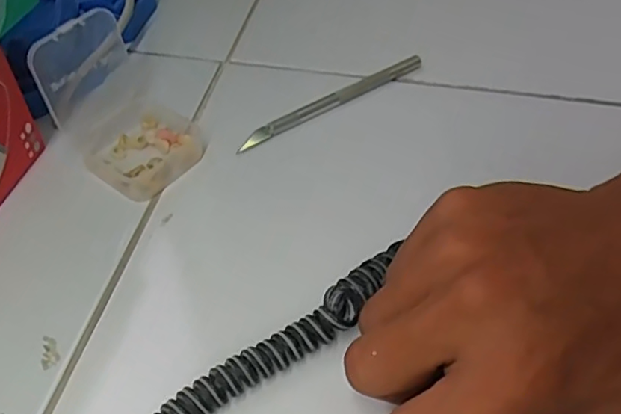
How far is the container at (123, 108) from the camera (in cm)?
31.9
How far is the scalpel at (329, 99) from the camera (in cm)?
36.0
